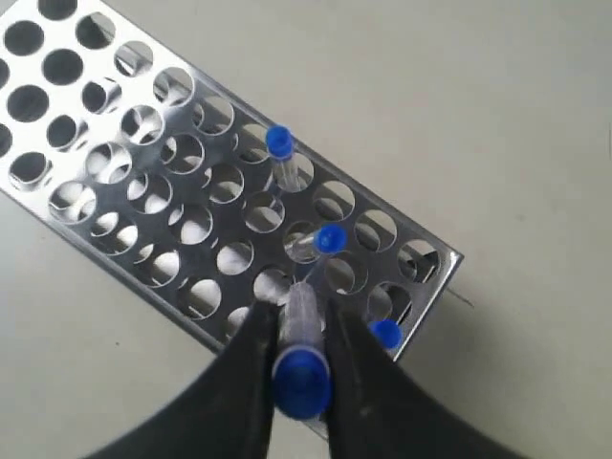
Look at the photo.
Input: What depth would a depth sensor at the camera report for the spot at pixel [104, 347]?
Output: 0.298 metres
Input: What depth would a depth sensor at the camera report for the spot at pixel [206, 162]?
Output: 0.242 metres
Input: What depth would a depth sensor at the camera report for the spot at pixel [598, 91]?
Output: 0.363 metres
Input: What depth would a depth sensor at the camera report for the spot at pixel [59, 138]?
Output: 0.242 metres
